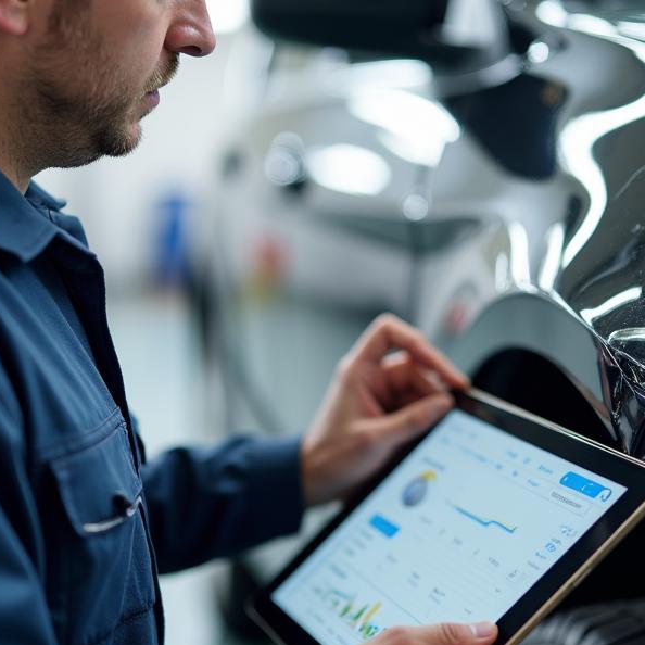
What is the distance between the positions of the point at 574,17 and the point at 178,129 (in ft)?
23.5

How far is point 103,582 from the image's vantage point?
0.86 metres

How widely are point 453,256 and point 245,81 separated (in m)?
1.60

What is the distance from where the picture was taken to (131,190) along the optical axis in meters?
8.21

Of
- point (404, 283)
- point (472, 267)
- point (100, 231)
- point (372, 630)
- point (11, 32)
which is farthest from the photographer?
point (100, 231)

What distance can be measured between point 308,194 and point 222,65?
7049 mm

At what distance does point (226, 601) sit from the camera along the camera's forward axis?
7.93 feet

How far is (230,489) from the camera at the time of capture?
1.33 m

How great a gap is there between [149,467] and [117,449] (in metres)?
0.42

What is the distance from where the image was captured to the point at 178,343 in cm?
572

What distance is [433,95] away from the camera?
1.55 meters

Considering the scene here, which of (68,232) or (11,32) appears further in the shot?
(68,232)

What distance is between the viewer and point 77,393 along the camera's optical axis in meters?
0.87

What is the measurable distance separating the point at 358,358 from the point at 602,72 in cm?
41

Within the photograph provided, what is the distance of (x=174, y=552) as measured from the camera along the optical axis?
4.33ft

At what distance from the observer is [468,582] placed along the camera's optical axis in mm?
986

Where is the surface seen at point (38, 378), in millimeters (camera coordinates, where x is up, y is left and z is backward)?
(-39, 196, -815)

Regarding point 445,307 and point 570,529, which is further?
point 445,307

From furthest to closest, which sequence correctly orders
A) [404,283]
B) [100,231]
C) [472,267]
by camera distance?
[100,231], [404,283], [472,267]

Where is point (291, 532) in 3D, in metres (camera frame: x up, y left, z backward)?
(-0.24, 0.04, -1.34)

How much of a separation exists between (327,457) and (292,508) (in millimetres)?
69

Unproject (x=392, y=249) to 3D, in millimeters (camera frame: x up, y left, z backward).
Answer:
(91, -87, -1495)

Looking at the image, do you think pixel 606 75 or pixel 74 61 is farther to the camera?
pixel 606 75
